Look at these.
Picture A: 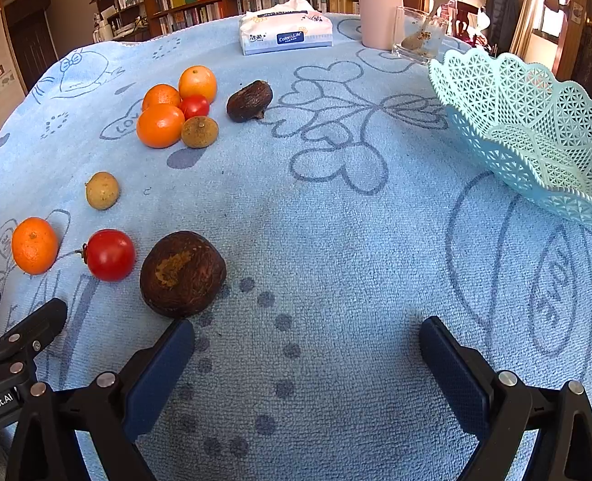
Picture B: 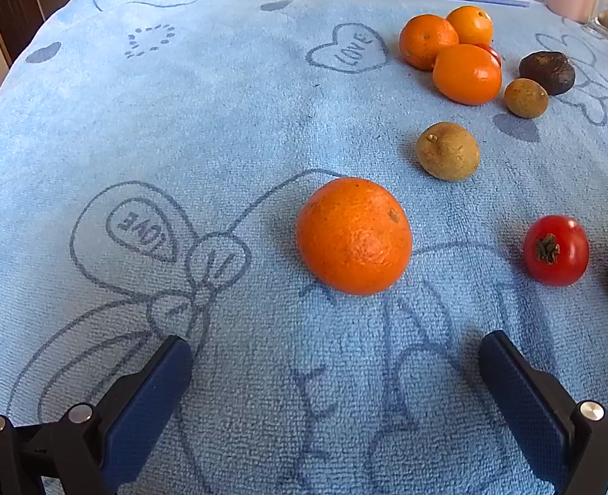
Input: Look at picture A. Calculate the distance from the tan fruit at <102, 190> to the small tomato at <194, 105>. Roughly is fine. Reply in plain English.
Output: Straight-line distance, the tan fruit at <102, 190> to the small tomato at <194, 105>: 104 mm.
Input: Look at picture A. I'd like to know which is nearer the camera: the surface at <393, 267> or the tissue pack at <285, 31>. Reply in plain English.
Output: The nearer to the camera, of the surface at <393, 267> and the tissue pack at <285, 31>, is the surface at <393, 267>.
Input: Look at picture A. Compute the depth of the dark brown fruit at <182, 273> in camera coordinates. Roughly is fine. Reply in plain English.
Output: Measured from the camera, the dark brown fruit at <182, 273> is 109 mm away.
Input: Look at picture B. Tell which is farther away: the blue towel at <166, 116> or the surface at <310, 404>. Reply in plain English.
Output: Out of the blue towel at <166, 116> and the surface at <310, 404>, the one further from the camera is the blue towel at <166, 116>.
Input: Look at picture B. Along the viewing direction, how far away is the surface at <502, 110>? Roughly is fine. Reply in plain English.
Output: The range from the camera to the surface at <502, 110> is 176 mm.
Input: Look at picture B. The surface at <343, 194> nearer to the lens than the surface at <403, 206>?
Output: yes
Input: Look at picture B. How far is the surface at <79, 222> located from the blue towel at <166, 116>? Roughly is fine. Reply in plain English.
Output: The distance of the surface at <79, 222> from the blue towel at <166, 116> is about 84 mm.
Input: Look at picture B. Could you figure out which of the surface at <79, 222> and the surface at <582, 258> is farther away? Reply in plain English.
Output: As for the surface at <79, 222> and the surface at <582, 258>, the farther away is the surface at <79, 222>.
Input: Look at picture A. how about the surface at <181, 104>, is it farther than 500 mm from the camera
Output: no
